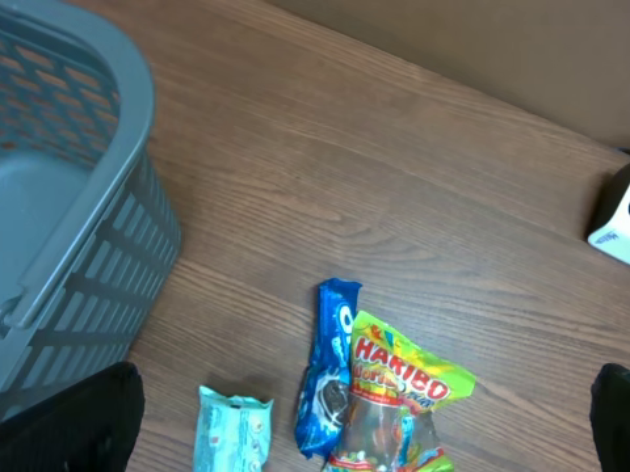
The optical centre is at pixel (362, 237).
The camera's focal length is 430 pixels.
Give me the position of the blue packet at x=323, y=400, taking the gripper's closed fingertip point as the reference, in inches along the camera axes (x right, y down, z forward). (-1.5, 5.3, 13.6)
